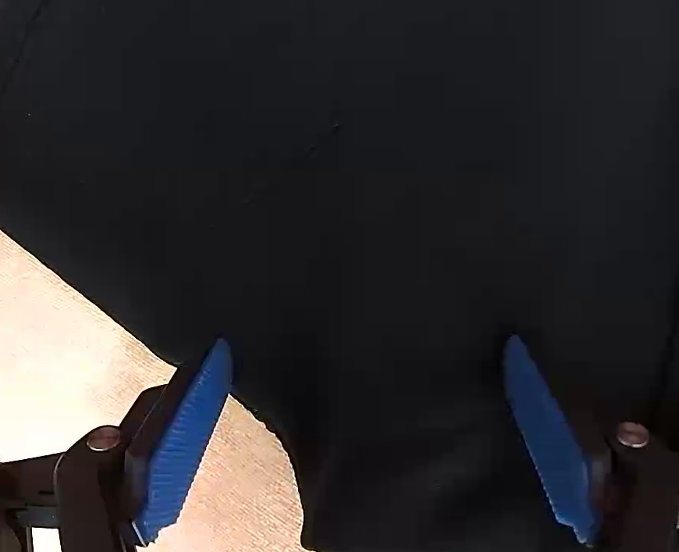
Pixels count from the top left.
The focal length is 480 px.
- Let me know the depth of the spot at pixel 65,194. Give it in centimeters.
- 16.2 centimeters.
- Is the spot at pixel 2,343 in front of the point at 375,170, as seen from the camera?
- No.
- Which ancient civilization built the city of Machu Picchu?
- The Inca civilization built Machu Picchu.
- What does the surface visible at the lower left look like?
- Pale beige and textured
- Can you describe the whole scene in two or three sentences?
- A large piece of dark, nearly black material that looks like fabric fills most of the view. A pale, textured surface shows at the lower left. Two gripper fingers with ribbed blue pads reach in from the bottom corners.
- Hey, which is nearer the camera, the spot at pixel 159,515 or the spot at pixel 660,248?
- The spot at pixel 159,515.
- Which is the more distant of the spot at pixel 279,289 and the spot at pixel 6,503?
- The spot at pixel 279,289.
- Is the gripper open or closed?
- Open
